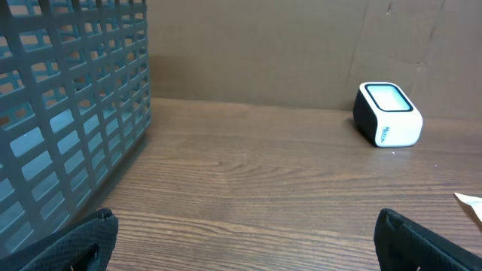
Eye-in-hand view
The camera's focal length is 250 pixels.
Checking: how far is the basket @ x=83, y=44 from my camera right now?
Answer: 9.0in.
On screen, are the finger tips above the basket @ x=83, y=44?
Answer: No.
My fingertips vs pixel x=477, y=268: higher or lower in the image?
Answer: Higher.
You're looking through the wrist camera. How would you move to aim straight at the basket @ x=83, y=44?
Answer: 5.9in to the left, 1.9in up.
